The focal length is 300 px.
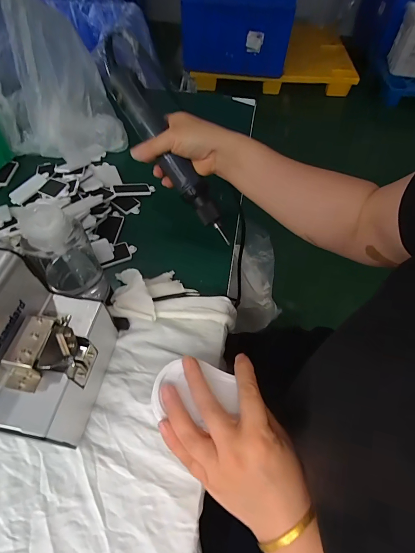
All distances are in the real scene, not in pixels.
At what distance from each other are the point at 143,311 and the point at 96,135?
1.192 feet

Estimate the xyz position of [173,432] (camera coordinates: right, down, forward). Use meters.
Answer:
(-0.029, 0.132, 0.252)

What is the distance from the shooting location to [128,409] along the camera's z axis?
12.51 inches

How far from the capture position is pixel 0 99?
1.589 feet

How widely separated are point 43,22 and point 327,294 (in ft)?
3.648

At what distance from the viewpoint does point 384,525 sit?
0.588 feet

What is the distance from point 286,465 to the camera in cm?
24.0

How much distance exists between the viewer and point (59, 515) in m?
0.266

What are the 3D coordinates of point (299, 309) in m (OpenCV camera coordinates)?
(0.370, 0.133, 1.201)

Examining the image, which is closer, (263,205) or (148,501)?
(148,501)

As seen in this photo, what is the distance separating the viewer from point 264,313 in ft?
3.239

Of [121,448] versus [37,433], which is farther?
[121,448]

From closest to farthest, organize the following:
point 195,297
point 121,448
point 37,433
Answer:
1. point 37,433
2. point 121,448
3. point 195,297

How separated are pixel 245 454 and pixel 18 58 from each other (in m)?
0.575

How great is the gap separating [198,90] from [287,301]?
1503mm

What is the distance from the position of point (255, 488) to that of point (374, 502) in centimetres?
8.7

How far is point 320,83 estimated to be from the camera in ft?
6.168

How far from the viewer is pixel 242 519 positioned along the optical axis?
0.823 ft

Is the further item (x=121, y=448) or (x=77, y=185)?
(x=77, y=185)

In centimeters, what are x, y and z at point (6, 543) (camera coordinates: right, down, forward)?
(-17.1, 22.7, 25.5)

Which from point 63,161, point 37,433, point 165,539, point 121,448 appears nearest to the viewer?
point 37,433

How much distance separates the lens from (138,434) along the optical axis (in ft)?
0.991

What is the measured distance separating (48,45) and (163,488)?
592mm
